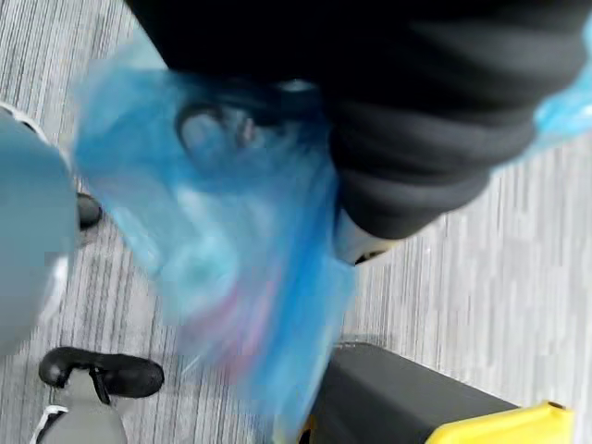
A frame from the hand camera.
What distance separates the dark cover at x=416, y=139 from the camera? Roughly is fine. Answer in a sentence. The camera's distance to the dark cover at x=416, y=139 comes out to 2 inches.
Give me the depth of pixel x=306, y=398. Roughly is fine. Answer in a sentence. From the viewpoint of this photo, pixel x=306, y=398 is 6 inches away.
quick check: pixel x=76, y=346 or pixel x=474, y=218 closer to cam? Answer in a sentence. Of pixel x=76, y=346 and pixel x=474, y=218, the one in front from the camera's view is pixel x=76, y=346.
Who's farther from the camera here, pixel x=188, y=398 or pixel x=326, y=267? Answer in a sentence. Depth comparison of pixel x=188, y=398 and pixel x=326, y=267: the farther is pixel x=188, y=398.
